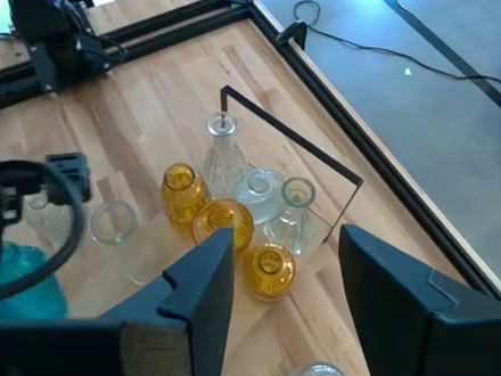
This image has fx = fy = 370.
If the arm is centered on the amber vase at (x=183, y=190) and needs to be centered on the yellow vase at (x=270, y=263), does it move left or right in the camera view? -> right
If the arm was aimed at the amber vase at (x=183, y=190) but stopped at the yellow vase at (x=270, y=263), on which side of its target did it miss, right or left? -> right
